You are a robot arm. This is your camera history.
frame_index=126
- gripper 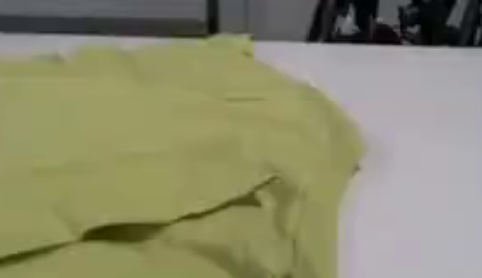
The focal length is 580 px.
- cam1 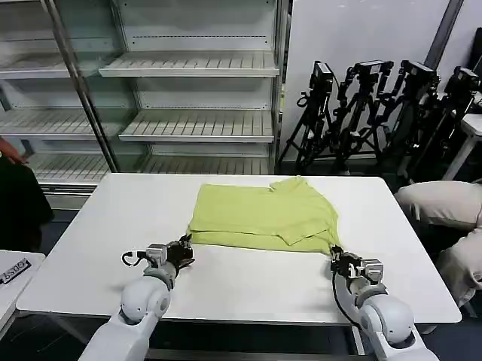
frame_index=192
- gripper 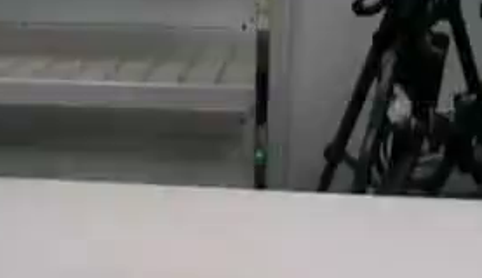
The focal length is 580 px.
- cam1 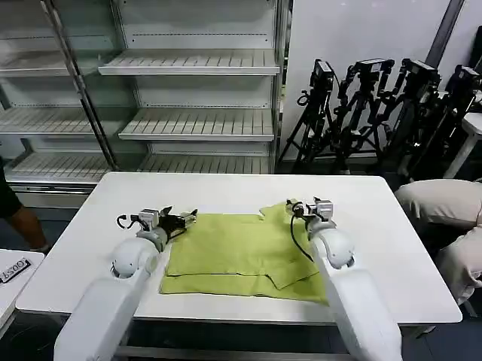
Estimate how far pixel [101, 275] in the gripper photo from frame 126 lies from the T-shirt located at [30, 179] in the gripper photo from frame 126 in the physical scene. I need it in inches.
3.9 inches
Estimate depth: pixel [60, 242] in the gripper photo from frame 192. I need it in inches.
14.2 inches
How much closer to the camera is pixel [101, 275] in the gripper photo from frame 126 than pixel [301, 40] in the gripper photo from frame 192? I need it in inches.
41.2 inches
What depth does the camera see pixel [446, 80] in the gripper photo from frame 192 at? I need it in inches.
44.3 inches
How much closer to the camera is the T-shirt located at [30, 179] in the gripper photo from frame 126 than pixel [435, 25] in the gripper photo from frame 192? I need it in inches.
20.2 inches
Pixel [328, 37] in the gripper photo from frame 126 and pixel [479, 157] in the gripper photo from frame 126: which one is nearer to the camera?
pixel [479, 157] in the gripper photo from frame 126
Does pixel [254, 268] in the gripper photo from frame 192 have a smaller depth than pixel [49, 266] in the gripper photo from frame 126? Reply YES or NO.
NO
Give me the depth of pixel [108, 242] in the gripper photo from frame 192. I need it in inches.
14.2 inches
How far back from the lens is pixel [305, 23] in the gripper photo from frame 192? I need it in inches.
50.3 inches
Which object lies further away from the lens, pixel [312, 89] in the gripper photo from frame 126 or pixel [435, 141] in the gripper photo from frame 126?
pixel [312, 89] in the gripper photo from frame 126
